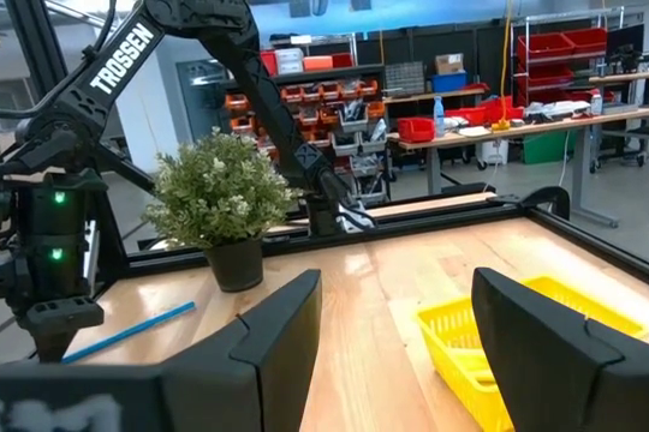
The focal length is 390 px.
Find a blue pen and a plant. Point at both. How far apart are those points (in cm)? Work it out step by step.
Blue pen: pixel (190, 306), depth ≈ 52.5 cm
Plant: pixel (225, 196), depth ≈ 49.2 cm
Difference in the image plane ≈ 16.0 cm
Depth difference = 52.5 - 49.2 = 3.3 cm
Total distance = √(difference in the image plane² + depth difference²) = √(16.0² + 3.3²) = 16.3 cm
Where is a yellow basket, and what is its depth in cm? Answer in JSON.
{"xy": [446, 319], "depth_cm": 36.0}
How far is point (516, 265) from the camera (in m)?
0.54
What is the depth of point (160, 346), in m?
0.45
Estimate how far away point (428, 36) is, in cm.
407.1
